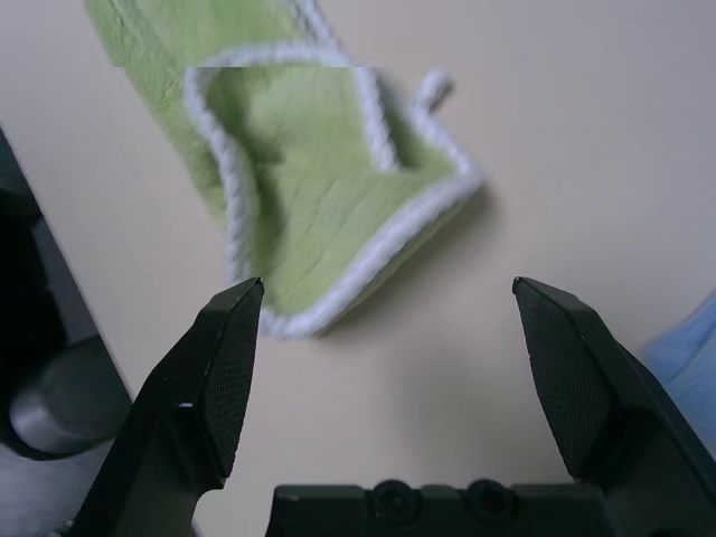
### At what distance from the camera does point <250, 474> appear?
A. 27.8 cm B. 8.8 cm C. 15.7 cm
A

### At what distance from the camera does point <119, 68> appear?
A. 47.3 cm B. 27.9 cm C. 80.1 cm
B

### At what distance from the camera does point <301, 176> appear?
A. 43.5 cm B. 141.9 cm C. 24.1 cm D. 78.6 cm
C

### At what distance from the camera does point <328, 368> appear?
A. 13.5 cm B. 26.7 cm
B

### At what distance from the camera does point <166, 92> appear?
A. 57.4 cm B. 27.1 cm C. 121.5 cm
B

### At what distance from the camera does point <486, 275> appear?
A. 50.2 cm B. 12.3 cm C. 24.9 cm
C

